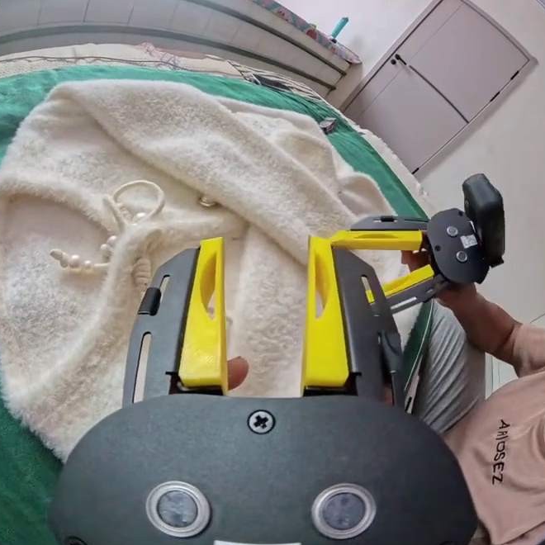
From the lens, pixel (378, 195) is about 17.8 inches away.
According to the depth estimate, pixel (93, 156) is 7.2 inches from the camera.
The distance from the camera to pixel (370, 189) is 17.5 inches.
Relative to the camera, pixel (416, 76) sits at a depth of 56.9 inches.
